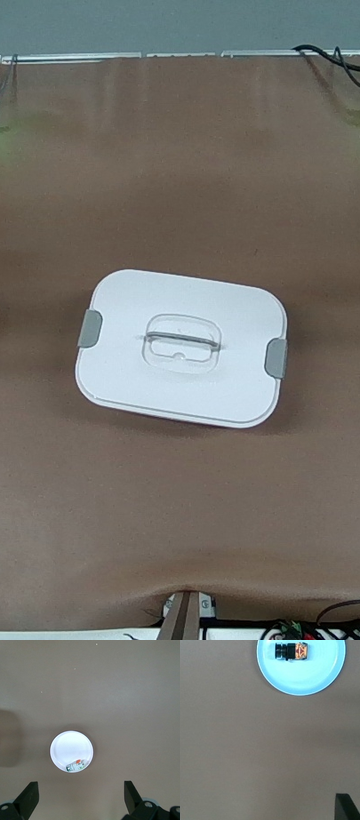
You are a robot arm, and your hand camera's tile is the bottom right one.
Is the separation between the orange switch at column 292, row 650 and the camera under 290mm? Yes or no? No
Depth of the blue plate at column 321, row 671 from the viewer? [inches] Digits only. 22.3
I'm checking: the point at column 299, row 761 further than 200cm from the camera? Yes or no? No
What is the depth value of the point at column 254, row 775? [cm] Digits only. 65.1
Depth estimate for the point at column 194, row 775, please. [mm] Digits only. 660
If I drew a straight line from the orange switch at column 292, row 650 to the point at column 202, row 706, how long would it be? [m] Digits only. 0.239
